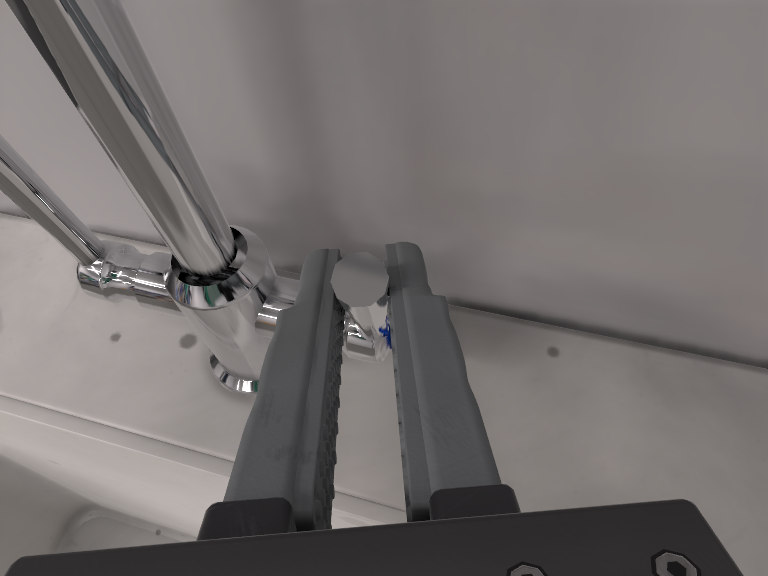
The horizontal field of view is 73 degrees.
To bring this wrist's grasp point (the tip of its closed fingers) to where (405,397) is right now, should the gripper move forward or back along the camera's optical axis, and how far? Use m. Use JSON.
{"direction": "back", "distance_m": 0.071}

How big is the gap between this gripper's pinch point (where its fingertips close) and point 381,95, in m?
0.065

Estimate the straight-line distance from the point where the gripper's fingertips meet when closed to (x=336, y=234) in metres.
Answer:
0.099

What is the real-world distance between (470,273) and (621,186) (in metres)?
0.088

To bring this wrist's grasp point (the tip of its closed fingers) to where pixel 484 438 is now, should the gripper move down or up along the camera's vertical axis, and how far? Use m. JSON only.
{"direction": "down", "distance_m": 0.031}

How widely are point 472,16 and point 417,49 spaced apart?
0.068 feet

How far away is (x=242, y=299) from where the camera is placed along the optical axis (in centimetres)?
19.8

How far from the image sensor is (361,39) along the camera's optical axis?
0.553 feet

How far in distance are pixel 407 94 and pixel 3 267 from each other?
0.905ft

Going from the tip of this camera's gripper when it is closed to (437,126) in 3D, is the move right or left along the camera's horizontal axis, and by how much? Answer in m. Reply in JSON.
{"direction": "right", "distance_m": 0.026}

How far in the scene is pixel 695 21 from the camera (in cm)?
13.8

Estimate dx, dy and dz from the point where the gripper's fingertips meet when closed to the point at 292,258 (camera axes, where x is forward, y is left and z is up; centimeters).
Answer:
(12.6, 4.6, 1.1)

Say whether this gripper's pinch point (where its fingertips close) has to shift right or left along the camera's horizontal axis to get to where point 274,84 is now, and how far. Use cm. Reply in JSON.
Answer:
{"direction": "left", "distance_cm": 3.5}

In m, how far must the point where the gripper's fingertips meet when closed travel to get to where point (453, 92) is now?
0.068

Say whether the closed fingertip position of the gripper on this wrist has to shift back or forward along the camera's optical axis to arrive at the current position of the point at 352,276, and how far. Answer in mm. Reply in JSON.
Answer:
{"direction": "back", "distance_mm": 36}

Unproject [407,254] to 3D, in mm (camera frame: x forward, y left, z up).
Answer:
(153, -7, 10)

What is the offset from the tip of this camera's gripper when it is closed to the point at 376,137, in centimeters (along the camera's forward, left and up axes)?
(3.4, -0.3, 5.3)

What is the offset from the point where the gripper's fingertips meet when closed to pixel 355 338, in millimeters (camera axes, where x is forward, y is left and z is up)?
(35, 5, -26)

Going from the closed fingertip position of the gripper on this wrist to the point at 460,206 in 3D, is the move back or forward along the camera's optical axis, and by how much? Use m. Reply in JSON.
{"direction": "forward", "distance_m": 0.053}

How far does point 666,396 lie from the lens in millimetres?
244
